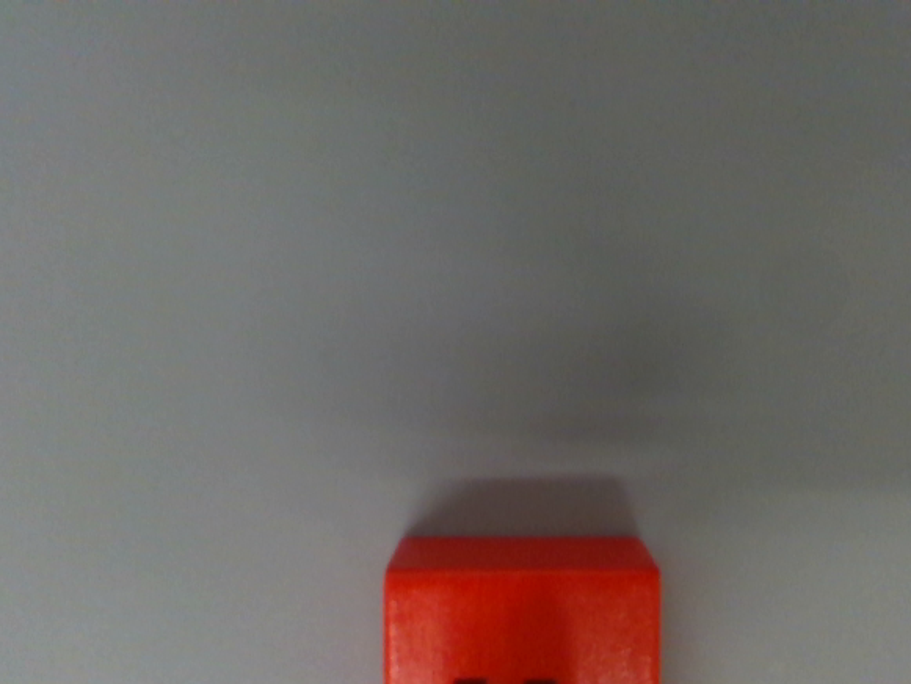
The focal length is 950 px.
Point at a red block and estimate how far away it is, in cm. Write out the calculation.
Location: (507, 612)
Endpoints: (384, 645), (657, 645)
Size in the image = 657 - 384 = 273 px
Real size ≈ 4.3 cm
Distance from the camera = focal length × real size / size in the image = 950 × 4.3 / 273 = 15.0 cm
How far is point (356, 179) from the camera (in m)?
0.163
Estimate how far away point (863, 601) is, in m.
0.171
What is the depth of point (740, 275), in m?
0.166
